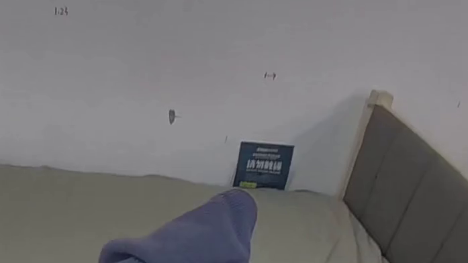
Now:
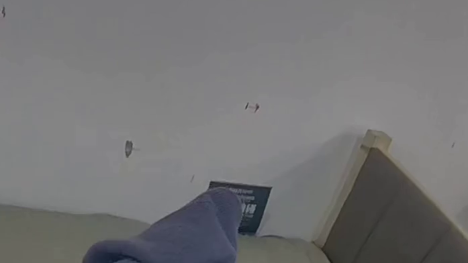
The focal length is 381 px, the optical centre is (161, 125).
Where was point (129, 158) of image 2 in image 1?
[172, 123]
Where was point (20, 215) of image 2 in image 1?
[84, 175]
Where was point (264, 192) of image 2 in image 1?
[288, 150]
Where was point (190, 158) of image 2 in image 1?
[223, 121]
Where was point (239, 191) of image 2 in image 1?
[265, 151]
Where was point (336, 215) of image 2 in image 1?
[352, 166]
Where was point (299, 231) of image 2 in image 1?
[322, 185]
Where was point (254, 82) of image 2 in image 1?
[270, 55]
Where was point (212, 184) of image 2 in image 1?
[243, 144]
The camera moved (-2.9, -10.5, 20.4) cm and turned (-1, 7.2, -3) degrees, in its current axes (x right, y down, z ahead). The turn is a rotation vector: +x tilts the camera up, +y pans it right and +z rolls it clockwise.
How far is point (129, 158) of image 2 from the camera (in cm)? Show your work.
Match in image 1: (172, 123)
Lens distortion: small
Corrected for the turn = (172, 123) rotated by (1, -7.2, 3) degrees = (124, 116)
Parallax in y = 116 − 158 = -42 px
Pixels from centre = 116 − 125 = -9 px
Depth = (focal length × move down − pixels from centre × move ahead) ÷ parallax = (381 × (-10.5) − (-9) × 20.4) ÷ (-42) = (-4000.5 − (-183.6)) ÷ (-42) = -3816.9 ÷ (-42) = 90.9 cm
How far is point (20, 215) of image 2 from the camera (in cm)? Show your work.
Match in image 1: (84, 175)
Lens distortion: too large to triangulate
Depth ≈ 87.8 cm
